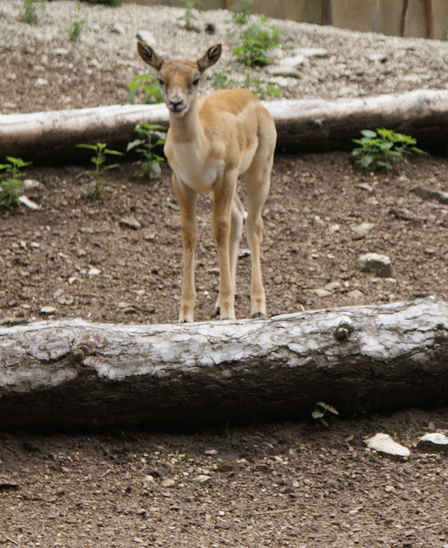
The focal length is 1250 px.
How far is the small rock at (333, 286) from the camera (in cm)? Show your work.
Edge pixels: (325, 289), (340, 283)
Physical size ≈ 14.9 cm
Size in the image = √((340 - 325)² + (289 - 283)²) = 16 px
Distance = focal length · physical size / size in the image = 1250 · 14.9 / 16 = 1164.1 cm
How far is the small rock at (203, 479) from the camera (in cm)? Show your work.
Edge pixels: (194, 481), (210, 476)
Physical size ≈ 9.1 cm
Size in the image = √((210 - 194)² + (481 - 476)²) = 17 px
Distance = focal length · physical size / size in the image = 1250 · 9.1 / 17 = 669.1 cm
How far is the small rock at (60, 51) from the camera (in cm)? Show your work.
Edge pixels: (51, 50), (68, 52)
Physical size ≈ 24.1 cm
Size in the image = √((68 - 51)² + (52 - 50)²) = 17 px
Distance = focal length · physical size / size in the image = 1250 · 24.1 / 17 = 1772.1 cm
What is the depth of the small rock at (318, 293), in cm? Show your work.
Edge pixels: (308, 290), (332, 294)
Physical size ≈ 21.7 cm
Size in the image = √((332 - 308)² + (294 - 290)²) = 24 px
Distance = focal length · physical size / size in the image = 1250 · 21.7 / 24 = 1130.2 cm
